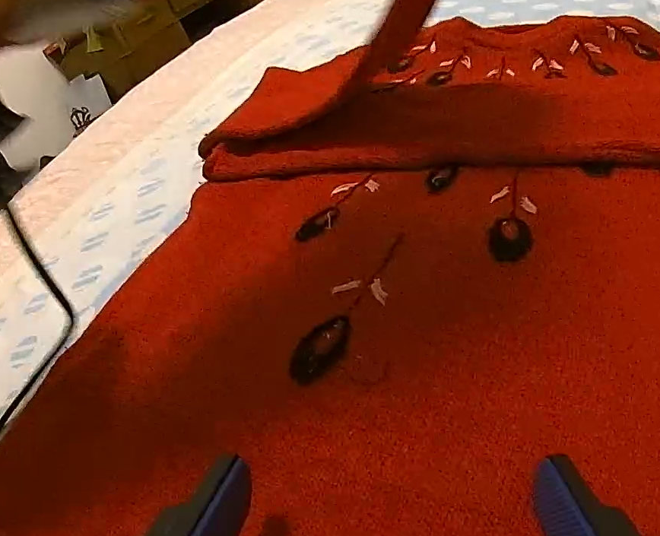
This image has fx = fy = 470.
Work out how far the red knitted sweater at pixel (462, 361) is from the camera's viewpoint.
A) 14.3 centimeters B) 8.1 centimeters C) 2.6 centimeters D) 4.6 centimeters
A)
What's the depth of the surface at (535, 426) in this frame?
A) 11.5 centimeters B) 40.7 centimeters C) 21.6 centimeters
A)
What is the distance between the camera and the surface at (15, 456)?
A) 34.9 centimeters B) 18.2 centimeters C) 9.5 centimeters
B)
What's the distance to the surface at (406, 478) from the camera position?
A) 11.7 centimeters B) 24.3 centimeters C) 50.4 centimeters
A)
Order the surface at (592, 293) and the surface at (150, 271) by distance to the camera: which is closest?
A) the surface at (150, 271) B) the surface at (592, 293)
B)
